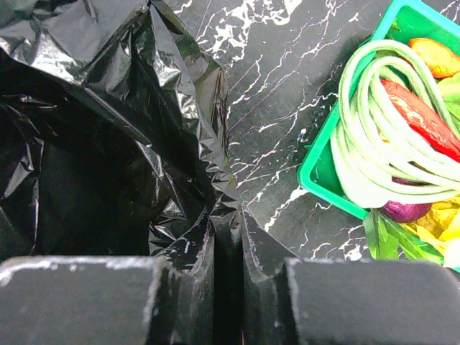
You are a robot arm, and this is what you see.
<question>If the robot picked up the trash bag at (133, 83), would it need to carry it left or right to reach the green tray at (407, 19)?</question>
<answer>Right</answer>
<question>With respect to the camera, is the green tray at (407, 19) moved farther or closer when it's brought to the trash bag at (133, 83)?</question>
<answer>Closer</answer>
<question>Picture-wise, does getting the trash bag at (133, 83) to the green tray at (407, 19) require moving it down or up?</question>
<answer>Up</answer>
